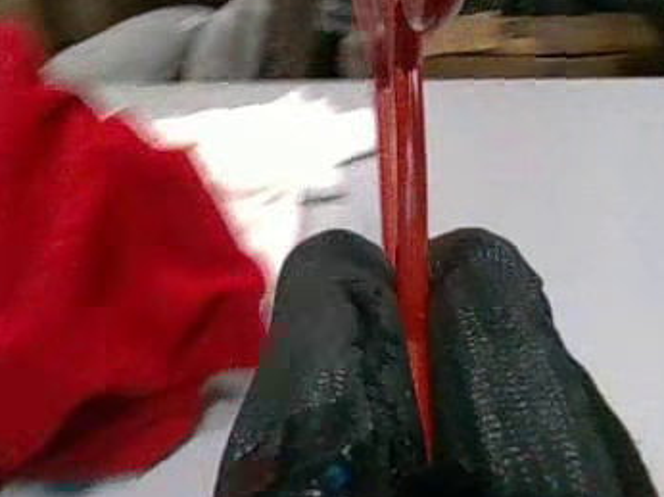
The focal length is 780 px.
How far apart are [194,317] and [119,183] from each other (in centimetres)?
5.6

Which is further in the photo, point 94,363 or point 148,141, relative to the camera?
point 148,141

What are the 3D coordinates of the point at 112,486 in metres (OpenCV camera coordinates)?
(-0.078, 0.085, 0.285)

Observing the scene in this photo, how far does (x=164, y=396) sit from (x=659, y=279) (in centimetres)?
23.6

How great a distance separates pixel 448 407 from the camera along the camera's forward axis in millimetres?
66

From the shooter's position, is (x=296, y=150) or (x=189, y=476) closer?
(x=189, y=476)

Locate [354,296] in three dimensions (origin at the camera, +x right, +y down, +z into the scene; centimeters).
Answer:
(0.2, 0.5, 7.4)

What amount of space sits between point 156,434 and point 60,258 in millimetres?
76

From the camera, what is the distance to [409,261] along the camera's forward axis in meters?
0.086

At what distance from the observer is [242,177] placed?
0.477m

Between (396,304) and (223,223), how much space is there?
225 millimetres

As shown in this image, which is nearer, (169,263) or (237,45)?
(169,263)

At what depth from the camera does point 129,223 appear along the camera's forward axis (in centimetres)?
28.4

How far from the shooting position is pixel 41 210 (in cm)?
27.0

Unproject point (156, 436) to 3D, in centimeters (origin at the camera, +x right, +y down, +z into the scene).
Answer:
(-6.4, 6.8, 28.9)

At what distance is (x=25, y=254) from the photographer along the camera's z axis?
260mm

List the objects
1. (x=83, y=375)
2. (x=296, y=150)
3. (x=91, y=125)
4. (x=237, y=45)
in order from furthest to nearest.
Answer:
(x=237, y=45), (x=296, y=150), (x=91, y=125), (x=83, y=375)

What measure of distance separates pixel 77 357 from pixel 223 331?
0.189ft

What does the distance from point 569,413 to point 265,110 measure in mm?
548

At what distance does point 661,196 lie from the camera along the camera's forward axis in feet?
1.459

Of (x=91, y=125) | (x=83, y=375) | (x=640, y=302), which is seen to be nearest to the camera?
(x=83, y=375)

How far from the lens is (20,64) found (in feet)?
1.028

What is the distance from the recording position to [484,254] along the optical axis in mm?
81
